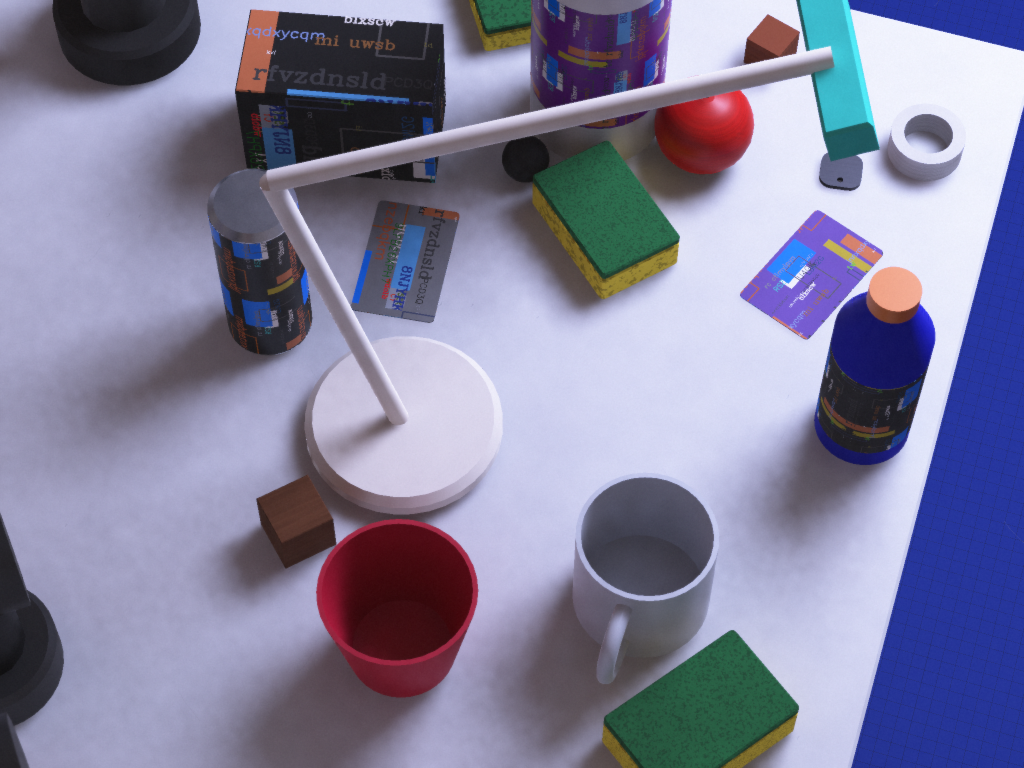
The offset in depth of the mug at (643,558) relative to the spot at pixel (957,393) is -0.85 metres.
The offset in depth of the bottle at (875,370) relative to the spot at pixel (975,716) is -0.73 metres.
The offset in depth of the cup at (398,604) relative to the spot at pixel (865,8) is -1.10 metres.
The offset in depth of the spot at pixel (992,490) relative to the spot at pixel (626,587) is 0.80 metres.
